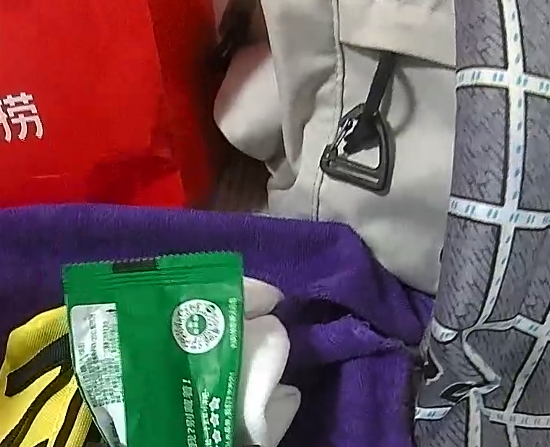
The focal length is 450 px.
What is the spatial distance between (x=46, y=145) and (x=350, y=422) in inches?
7.74

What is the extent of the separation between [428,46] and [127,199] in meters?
0.170

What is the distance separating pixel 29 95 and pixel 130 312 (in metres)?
0.148

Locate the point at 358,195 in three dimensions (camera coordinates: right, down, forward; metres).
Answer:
(0.039, -0.014, 0.206)

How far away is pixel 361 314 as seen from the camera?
170 millimetres

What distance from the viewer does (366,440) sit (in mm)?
141

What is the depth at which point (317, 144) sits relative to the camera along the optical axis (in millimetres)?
213

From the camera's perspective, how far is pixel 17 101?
0.195m

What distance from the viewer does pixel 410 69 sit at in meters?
0.180

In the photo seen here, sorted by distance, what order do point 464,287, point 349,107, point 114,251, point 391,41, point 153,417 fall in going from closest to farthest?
point 153,417 < point 464,287 < point 391,41 < point 349,107 < point 114,251

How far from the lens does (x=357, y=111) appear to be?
7.82 inches

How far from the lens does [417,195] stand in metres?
0.196

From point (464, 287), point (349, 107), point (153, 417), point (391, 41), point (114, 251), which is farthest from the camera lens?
point (114, 251)

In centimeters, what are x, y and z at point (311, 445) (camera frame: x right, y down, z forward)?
(1.6, 7.9, 14.7)

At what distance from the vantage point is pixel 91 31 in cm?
17.6

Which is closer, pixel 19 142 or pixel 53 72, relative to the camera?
pixel 53 72

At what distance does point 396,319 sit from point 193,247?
0.106 metres

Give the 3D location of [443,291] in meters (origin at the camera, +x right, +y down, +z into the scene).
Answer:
(0.060, 0.021, 0.149)

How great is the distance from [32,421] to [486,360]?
168 mm

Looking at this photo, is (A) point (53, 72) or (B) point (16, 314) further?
(B) point (16, 314)

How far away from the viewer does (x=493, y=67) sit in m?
0.123

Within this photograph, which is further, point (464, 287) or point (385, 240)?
point (385, 240)

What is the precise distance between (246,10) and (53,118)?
120 millimetres
